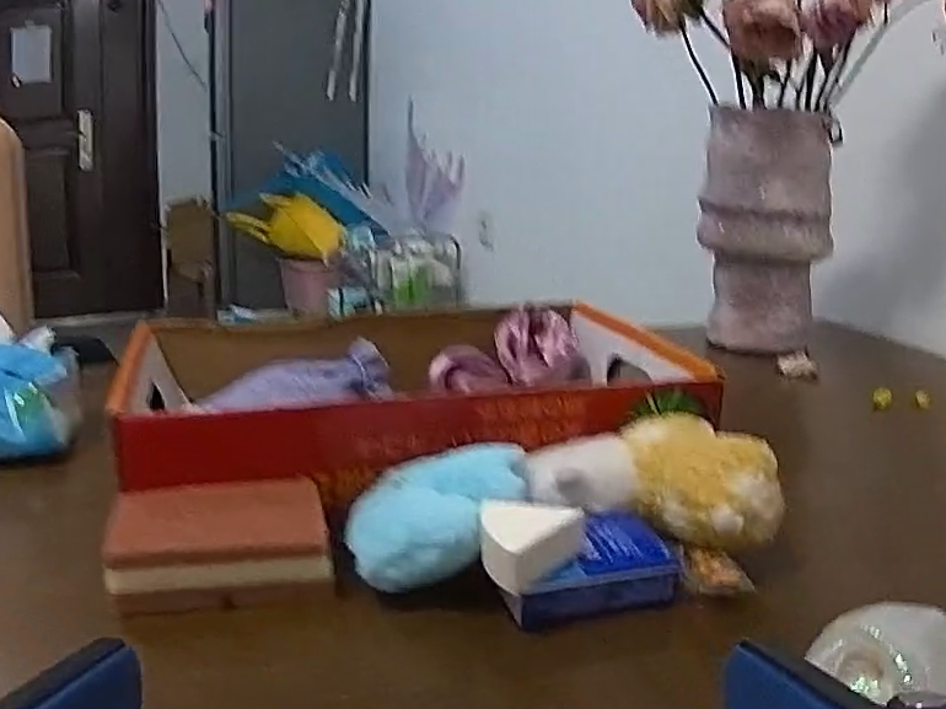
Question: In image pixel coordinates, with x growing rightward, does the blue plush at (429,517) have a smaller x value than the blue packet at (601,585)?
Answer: yes

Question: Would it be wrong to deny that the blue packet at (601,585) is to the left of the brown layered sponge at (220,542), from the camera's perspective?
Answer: no

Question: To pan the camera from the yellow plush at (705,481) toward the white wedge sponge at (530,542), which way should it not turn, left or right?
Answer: right

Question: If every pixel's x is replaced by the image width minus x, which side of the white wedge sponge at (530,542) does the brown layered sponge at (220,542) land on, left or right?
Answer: right

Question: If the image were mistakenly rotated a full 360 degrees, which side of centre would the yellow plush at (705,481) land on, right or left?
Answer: right

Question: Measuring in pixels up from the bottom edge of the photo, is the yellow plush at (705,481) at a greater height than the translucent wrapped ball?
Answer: yes

